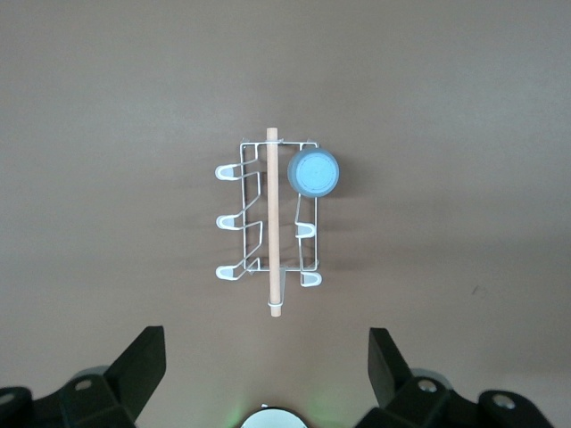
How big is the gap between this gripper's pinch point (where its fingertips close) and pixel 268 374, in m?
0.576

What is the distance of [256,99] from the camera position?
587 mm

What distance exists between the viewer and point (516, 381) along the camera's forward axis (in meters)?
0.669

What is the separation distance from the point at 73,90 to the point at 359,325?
2.187ft

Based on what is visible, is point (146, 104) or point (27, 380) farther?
point (27, 380)

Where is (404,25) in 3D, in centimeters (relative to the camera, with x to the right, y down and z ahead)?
(18.9, -31.4, 55.9)

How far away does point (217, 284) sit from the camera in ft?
2.134

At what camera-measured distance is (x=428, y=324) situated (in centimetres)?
65.3

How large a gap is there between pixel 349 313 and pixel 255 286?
18.4cm

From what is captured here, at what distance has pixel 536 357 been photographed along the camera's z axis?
65.8 centimetres

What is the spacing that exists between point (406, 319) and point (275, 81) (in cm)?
49.4

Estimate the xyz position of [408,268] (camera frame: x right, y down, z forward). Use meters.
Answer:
(0.220, 0.094, 0.634)

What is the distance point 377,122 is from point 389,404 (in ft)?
1.814

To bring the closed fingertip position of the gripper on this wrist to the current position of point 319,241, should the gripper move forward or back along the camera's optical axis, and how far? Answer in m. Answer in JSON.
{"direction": "forward", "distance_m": 0.465}

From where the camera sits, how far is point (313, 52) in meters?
0.570

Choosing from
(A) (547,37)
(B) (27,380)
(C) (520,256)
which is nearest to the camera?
(A) (547,37)

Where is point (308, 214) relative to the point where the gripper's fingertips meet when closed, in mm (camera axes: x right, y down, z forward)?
(46, -68, 454)

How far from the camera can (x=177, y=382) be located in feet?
2.269

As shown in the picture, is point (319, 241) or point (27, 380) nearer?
point (319, 241)

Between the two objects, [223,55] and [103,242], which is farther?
[103,242]

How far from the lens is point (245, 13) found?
563 millimetres

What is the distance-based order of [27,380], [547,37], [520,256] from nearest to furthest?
[547,37] → [520,256] → [27,380]

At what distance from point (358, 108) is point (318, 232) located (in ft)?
0.738

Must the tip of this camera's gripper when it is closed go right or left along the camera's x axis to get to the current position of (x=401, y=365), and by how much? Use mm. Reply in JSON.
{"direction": "right", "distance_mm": 50}

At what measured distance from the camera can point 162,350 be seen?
0.497 ft

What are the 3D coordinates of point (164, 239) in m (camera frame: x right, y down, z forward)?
(-0.228, 0.040, 0.637)

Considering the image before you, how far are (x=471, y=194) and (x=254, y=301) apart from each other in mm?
438
